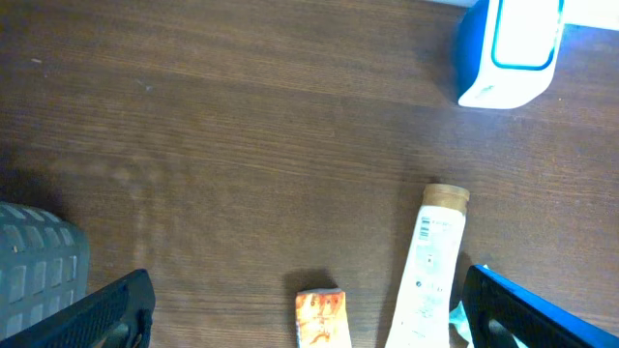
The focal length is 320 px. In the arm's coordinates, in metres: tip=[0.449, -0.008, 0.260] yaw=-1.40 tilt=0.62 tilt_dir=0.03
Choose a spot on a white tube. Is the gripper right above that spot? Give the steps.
White tube: at (420, 324)
Going straight down, the gripper lands at: (286, 241)
Offset right in the image: about 0.146 m
Offset up in the image: about -0.087 m
Image right, in the arm's axes = (cos(yaw), sin(yaw)) = (cos(-1.40), sin(-1.40)) = (0.170, -0.985)
Image up, in the arm's axes = (-sin(yaw), cos(yaw)) = (0.985, 0.170)
Move = offset right * image right + offset up * image up = 0.146 * (0.170, -0.985) + (-0.087) * (0.985, 0.170) = (-0.061, -0.159) m
Target = tip + move = (0.449, -0.008) + (-0.061, -0.159) = (0.388, -0.167) m
Length of the move = sqrt((-0.061)^2 + (-0.159)^2) = 0.170 m
Lined up (within 0.02 m)? 0.170 >= 0.02, so no
